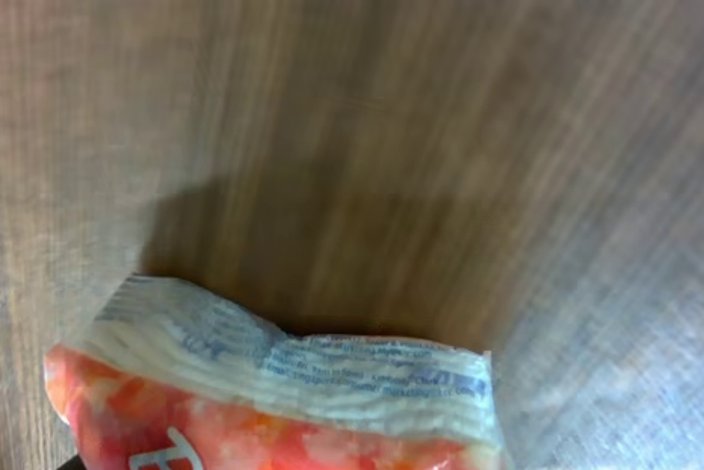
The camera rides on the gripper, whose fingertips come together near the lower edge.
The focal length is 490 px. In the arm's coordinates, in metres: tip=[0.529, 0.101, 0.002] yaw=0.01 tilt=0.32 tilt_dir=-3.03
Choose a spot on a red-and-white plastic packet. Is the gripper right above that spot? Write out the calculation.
Red-and-white plastic packet: pixel (265, 437)
Going straight down, the gripper lands at: (303, 400)
Offset right in the picture ~ 0.005 m (measured in the arm's xy plane; from this camera angle, the point appears left of the landing spot)
Offset up in the picture ~ 0.025 m (measured in the arm's xy plane; from this camera angle, the point appears below the landing spot)
Picture right, in the arm's axes = (cos(yaw), sin(yaw)) = (cos(0.01), sin(0.01)) = (1.000, 0.010)
Picture up, in the arm's axes = (-sin(yaw), cos(yaw)) = (-0.010, 1.000)
Move = offset right * picture right + offset up * picture up = 0.005 * (1.000, 0.010) + 0.025 * (-0.010, 1.000) = (0.005, 0.025) m
New position = tip + move = (0.529, 0.101) + (0.005, 0.025) = (0.534, 0.126) m
Length of the move = sqrt(0.005**2 + 0.025**2) = 0.025 m
Lined up (within 0.02 m)? 0.025 >= 0.02, so no
